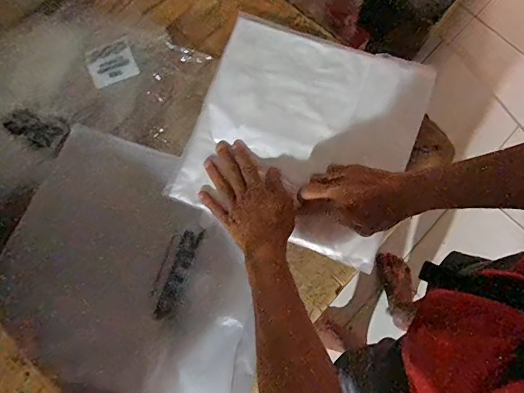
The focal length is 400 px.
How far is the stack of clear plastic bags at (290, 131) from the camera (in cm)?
56.0
